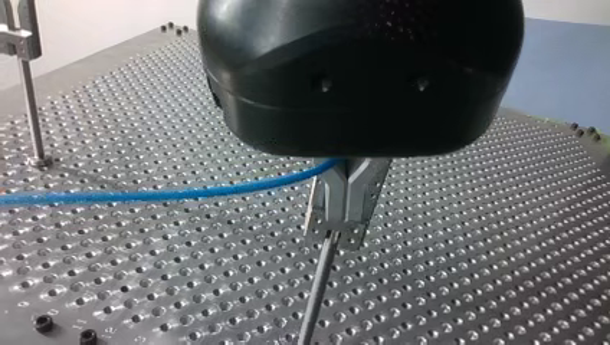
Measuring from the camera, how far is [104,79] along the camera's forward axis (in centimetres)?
58.9

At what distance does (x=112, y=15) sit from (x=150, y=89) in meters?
0.947

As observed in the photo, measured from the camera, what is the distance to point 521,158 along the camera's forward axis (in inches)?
24.42

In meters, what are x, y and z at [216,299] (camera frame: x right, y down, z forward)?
(-0.067, 0.082, 0.317)

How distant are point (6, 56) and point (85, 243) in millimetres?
1551

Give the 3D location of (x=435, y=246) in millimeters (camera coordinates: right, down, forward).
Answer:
(119, 57, 416)

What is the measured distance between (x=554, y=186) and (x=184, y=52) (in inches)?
23.42

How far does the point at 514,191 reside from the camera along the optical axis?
1.753 feet

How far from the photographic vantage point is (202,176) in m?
0.443

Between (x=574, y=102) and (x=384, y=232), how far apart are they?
79.8cm

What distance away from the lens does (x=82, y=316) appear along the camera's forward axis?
0.283 metres

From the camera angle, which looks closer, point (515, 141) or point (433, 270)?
point (433, 270)

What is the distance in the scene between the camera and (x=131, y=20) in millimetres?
1349

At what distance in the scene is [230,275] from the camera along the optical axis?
343mm

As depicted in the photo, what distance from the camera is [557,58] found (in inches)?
41.38

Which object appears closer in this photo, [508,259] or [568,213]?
[508,259]

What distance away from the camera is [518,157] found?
0.621m

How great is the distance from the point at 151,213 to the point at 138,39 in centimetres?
48.3

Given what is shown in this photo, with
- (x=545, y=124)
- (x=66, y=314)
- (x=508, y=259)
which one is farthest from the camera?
(x=545, y=124)

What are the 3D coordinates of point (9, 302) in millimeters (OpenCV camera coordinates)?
(-193, 75, 281)

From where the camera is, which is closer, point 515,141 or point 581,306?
point 581,306

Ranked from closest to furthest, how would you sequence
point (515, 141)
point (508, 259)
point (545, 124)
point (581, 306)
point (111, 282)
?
point (111, 282)
point (581, 306)
point (508, 259)
point (515, 141)
point (545, 124)

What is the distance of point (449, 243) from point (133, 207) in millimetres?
294
